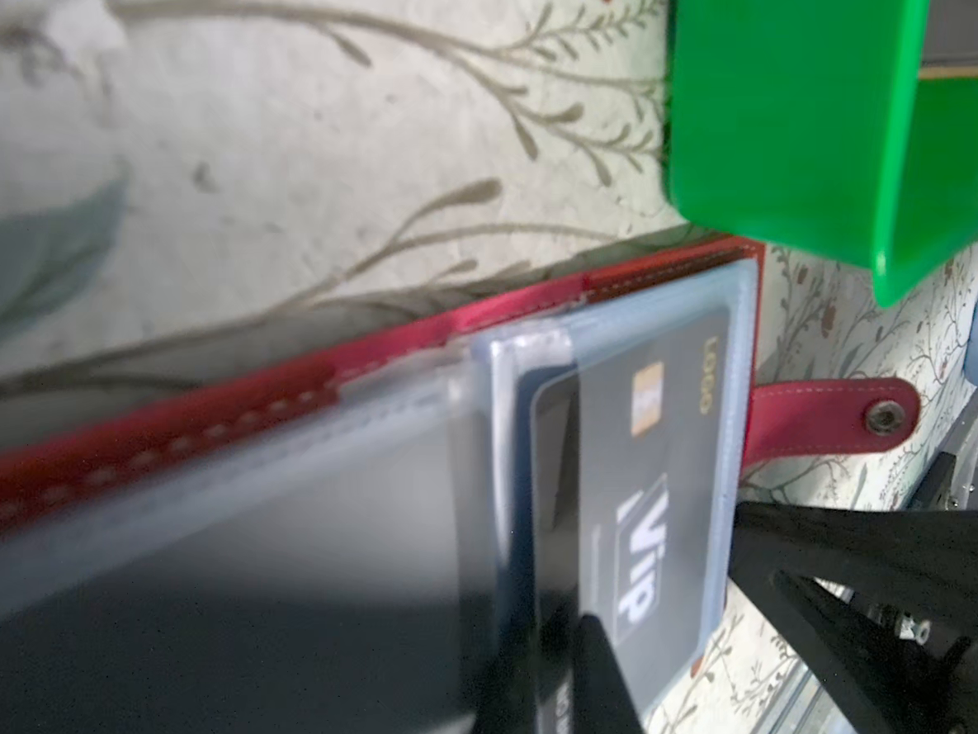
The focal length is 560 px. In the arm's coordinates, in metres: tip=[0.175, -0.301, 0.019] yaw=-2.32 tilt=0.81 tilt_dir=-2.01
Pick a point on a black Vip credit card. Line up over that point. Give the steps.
Black Vip credit card: pixel (643, 523)
Where the gripper would land: (511, 626)
Offset right in the image ≈ 0.023 m
Offset up in the image ≈ 0.015 m
Image right, in the arm's axes = (cos(yaw), sin(yaw)) = (cos(-2.32), sin(-2.32)) = (-0.681, -0.732)
Image up, in the arm's axes = (-sin(yaw), cos(yaw)) = (0.732, -0.681)
Move = offset right * image right + offset up * image up = 0.023 * (-0.681, -0.732) + 0.015 * (0.732, -0.681) = (-0.005, -0.027) m
New position = tip + move = (0.175, -0.301) + (-0.005, -0.027) = (0.170, -0.328) m
Length of the move = sqrt((-0.005)^2 + (-0.027)^2) = 0.027 m
Lined up before moving (within 0.02 m)? 0.027 >= 0.02, so no
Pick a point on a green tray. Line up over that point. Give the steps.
Green tray: pixel (787, 52)
Where the gripper would land: (511, 626)
Offset right in the image ≈ 0.028 m
Offset up in the image ≈ 0.089 m
Image right, in the arm's axes = (cos(yaw), sin(yaw)) = (cos(-2.32), sin(-2.32)) = (-0.681, -0.732)
Image up, in the arm's axes = (-sin(yaw), cos(yaw)) = (0.732, -0.681)
Move = offset right * image right + offset up * image up = 0.028 * (-0.681, -0.732) + 0.089 * (0.732, -0.681) = (0.046, -0.081) m
New position = tip + move = (0.175, -0.301) + (0.046, -0.081) = (0.221, -0.382) m
Length of the move = sqrt(0.046^2 + (-0.081)^2) = 0.093 m
Lined up before moving (within 0.02 m)? 0.093 >= 0.02, so no
